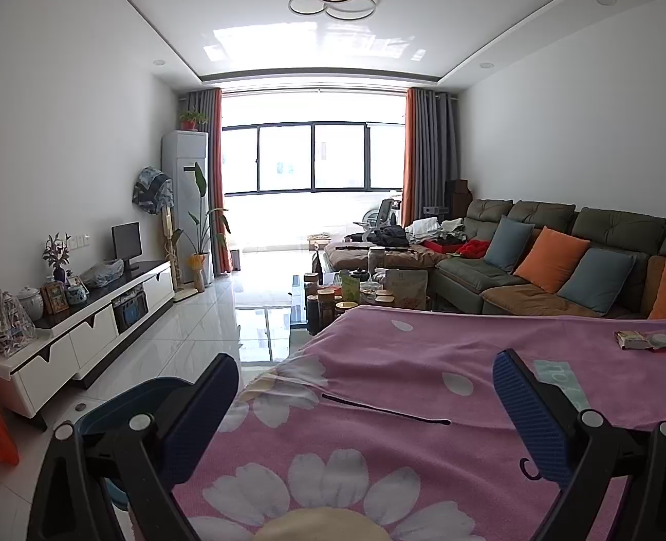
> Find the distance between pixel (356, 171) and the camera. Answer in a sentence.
The range from the camera to pixel (356, 171) is 4.978 m.
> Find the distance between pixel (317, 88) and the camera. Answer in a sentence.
The range from the camera to pixel (317, 88) is 3.448 m.
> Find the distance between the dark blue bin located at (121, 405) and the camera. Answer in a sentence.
The range from the camera to the dark blue bin located at (121, 405) is 0.325 m.
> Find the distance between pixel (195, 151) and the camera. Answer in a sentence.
The range from the camera to pixel (195, 151) is 3.031 m.
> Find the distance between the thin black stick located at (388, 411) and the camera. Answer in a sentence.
The range from the camera to the thin black stick located at (388, 411) is 0.252 m.
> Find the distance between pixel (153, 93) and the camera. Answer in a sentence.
The range from the camera to pixel (153, 93) is 2.557 m.
